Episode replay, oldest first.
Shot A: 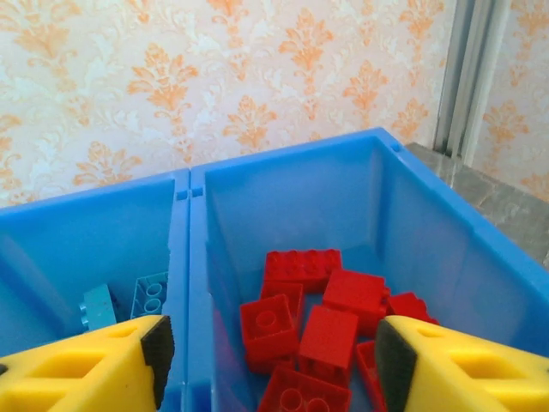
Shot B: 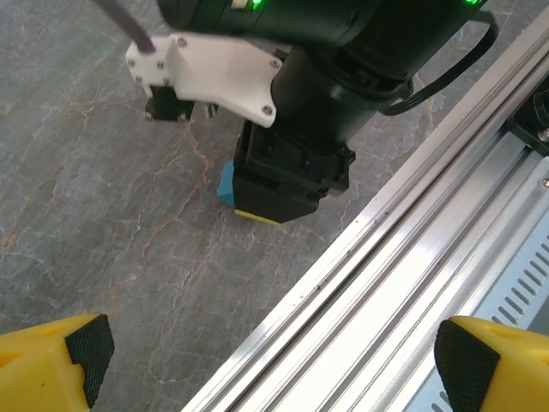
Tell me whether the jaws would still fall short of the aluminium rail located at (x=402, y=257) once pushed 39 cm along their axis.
No.

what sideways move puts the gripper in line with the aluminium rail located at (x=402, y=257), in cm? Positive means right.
11.0

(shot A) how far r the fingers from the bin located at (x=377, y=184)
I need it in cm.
20.1

